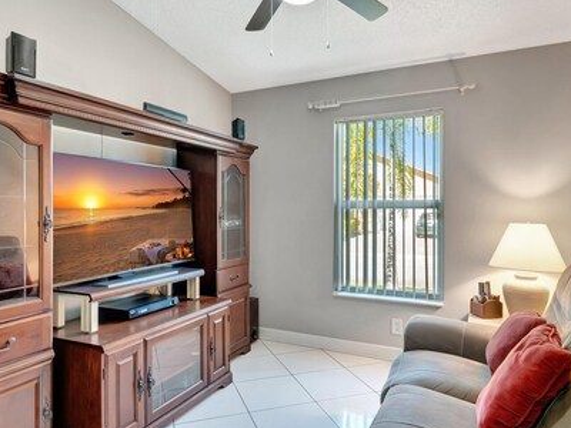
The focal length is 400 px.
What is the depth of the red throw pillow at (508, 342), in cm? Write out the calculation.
Endpoints: (486, 364), (538, 314)
Real size: about 33.0 cm
Size in the image = sqrt((538 - 486)^2 + (364 - 314)^2) = 72 px
Depth = focal length * real size / size in the image = 400 * 33.0 / 72 = 183.3 cm
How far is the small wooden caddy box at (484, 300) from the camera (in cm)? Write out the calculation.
Endpoints: (486, 280), (486, 319)
Real size: about 27.8 cm
Size in the image = 319 - 280 = 39 px
Depth = focal length * real size / size in the image = 400 * 27.8 / 39 = 285.1 cm
